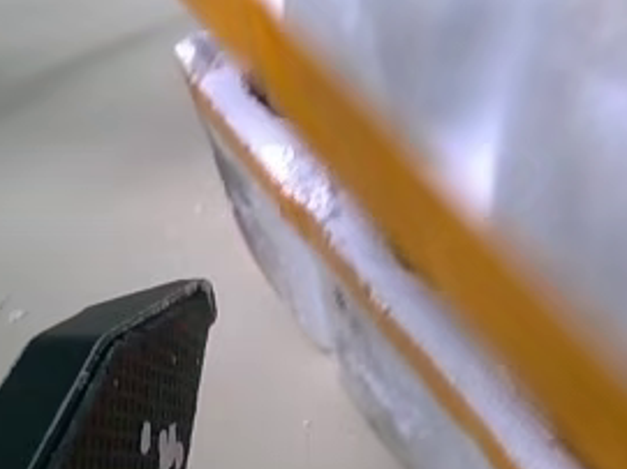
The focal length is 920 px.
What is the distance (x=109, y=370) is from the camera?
7.4 centimetres

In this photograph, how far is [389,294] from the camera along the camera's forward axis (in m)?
0.244

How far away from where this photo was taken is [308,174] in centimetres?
27.5

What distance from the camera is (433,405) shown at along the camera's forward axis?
0.245m

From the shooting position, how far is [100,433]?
0.071m

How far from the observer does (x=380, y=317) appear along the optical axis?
24.6 cm

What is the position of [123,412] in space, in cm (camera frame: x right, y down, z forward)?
(-1.5, 1.5, 7.6)

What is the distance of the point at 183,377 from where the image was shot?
9.1 centimetres

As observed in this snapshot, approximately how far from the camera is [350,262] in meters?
0.252

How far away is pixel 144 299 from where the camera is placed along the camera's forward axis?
0.305 ft

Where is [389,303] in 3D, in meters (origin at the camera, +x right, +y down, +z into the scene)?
(0.021, 0.018, 0.241)

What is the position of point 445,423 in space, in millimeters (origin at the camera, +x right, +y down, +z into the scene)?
(36, 51, 245)
